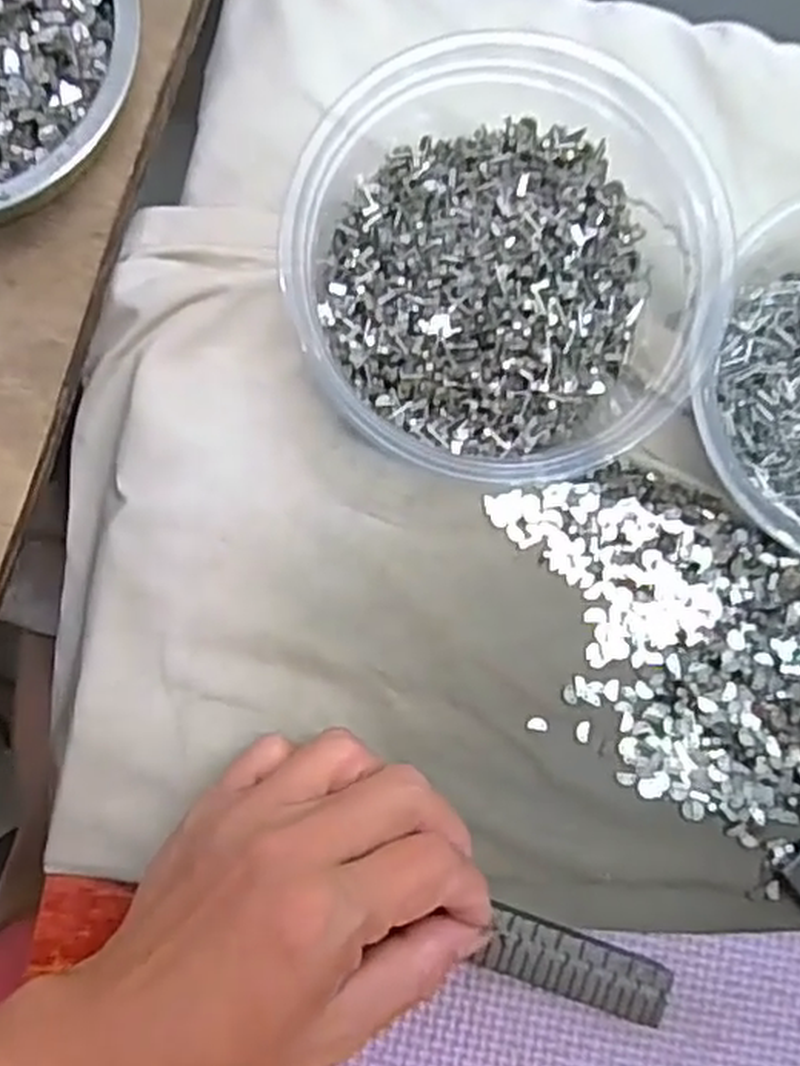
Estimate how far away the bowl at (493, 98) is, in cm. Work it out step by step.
Opposite edges: (277, 257), (736, 257)
True size ≈ 15.0 cm
Size in pixels = 736 - 277 = 459 px
Focal length ≈ 870 px
Distance = focal length × true size / size in pixels = 870 × 15.0 / 459 = 28.4 cm
